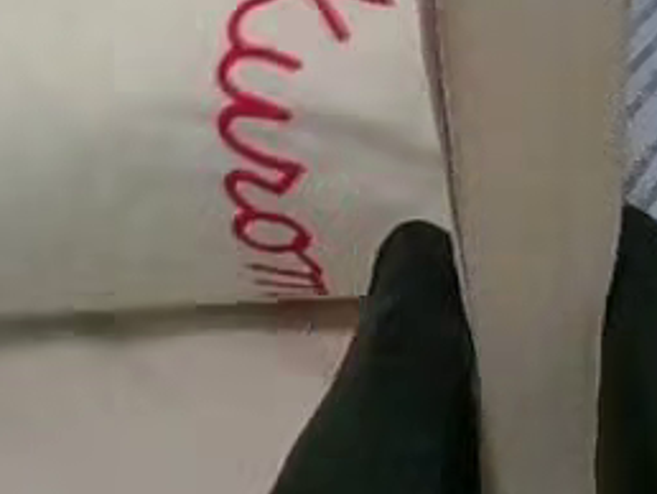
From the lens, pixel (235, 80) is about 27.5 cm away.
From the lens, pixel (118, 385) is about 33.2 cm away.
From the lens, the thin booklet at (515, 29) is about 8.4 cm away.
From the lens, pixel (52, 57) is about 29.1 cm away.
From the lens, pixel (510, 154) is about 8.3 cm away.
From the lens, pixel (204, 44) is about 27.9 cm away.
